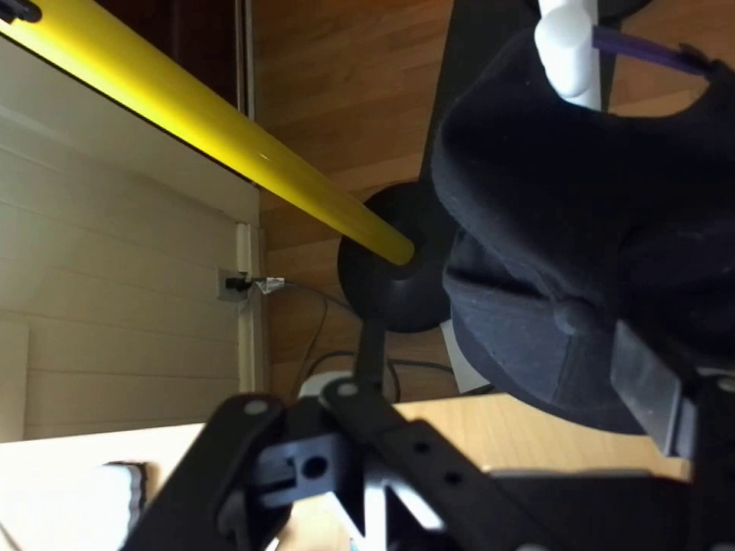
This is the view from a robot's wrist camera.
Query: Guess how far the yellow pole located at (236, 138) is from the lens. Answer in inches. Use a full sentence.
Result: Relative to the camera, the yellow pole located at (236, 138) sits at a depth of 26.6in.
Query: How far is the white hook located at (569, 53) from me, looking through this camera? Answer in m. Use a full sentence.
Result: Relative to the camera, the white hook located at (569, 53) sits at a depth of 0.199m.
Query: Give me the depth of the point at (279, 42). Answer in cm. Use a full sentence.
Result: In this image, the depth of the point at (279, 42) is roughly 156.1cm.
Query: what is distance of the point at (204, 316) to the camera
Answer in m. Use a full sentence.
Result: Relative to the camera, the point at (204, 316) sits at a depth of 1.222m.
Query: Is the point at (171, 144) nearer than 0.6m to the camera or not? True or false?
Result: False.
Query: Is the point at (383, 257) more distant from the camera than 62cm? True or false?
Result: True.
